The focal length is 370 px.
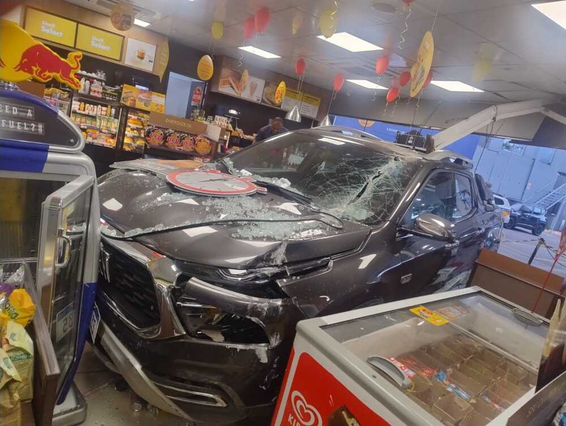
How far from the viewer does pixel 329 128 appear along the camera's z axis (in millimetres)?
3230

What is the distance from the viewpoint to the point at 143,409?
184 centimetres

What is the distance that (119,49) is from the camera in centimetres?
784

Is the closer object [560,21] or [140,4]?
[560,21]

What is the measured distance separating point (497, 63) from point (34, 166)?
19.1 ft

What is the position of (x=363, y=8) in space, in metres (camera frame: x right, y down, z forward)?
(0.94, -2.40, 4.36)

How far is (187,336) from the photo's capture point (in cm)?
150

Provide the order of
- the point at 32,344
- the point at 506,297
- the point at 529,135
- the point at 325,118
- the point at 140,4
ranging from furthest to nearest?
the point at 325,118 > the point at 529,135 > the point at 140,4 > the point at 506,297 > the point at 32,344

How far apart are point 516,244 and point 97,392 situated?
32.0ft

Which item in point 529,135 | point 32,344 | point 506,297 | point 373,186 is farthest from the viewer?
point 529,135

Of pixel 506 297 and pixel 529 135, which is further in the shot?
pixel 529 135

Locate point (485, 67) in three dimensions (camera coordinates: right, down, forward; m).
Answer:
(2.68, -1.93, 4.91)

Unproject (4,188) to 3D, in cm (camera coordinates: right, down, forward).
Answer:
(-124, -11, 165)

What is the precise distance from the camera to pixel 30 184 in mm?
1715

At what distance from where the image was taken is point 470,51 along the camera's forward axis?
16.5 ft

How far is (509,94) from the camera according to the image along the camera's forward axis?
6797mm

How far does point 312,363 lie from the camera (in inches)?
45.1

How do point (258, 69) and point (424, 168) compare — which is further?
point (258, 69)

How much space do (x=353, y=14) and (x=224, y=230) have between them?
4.02 m

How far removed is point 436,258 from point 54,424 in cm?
230

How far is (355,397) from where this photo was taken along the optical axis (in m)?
1.01

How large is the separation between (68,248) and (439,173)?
7.69 ft

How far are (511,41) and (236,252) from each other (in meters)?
4.54
